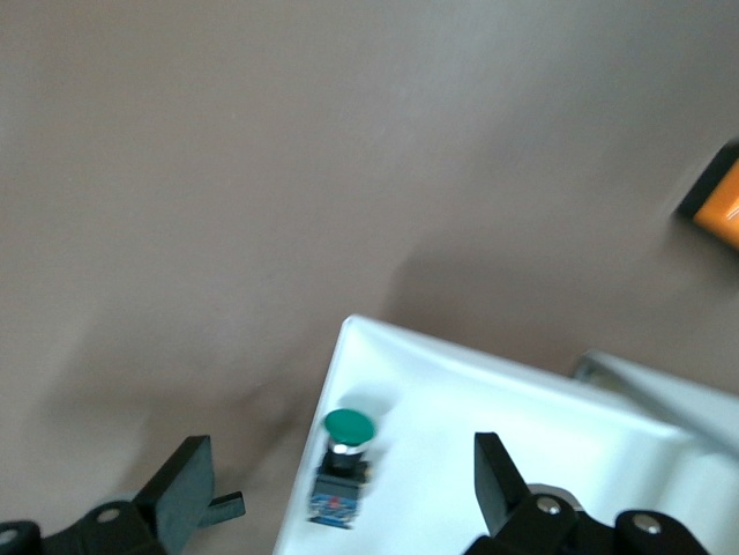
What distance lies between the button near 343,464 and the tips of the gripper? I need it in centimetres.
My estimate: 17.5 centimetres.
